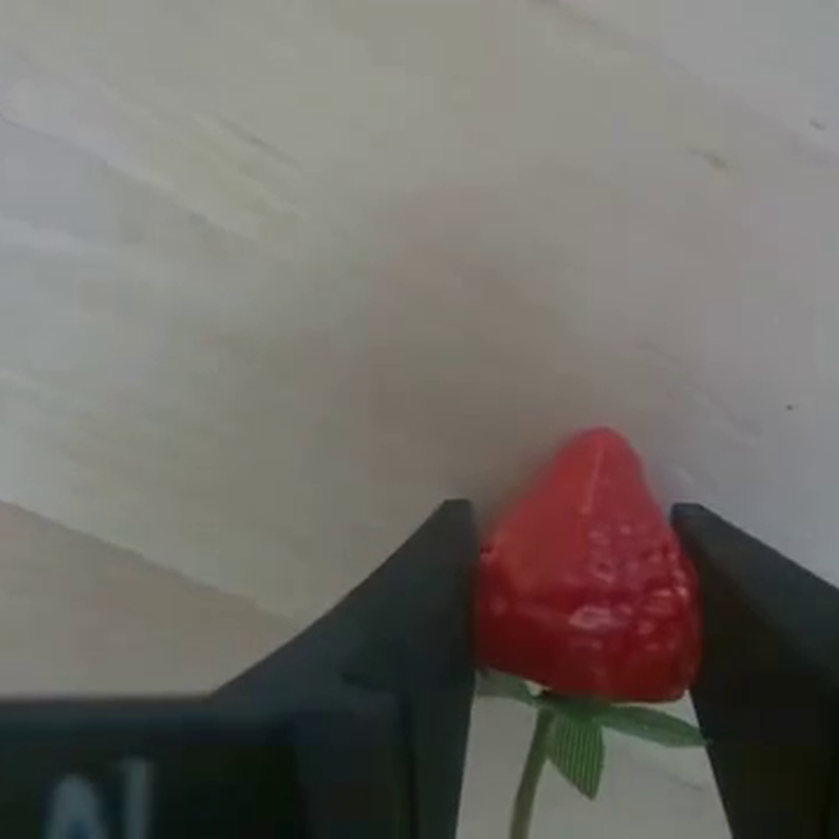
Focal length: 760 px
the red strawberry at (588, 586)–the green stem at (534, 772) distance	5cm.
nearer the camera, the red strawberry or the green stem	The red strawberry.
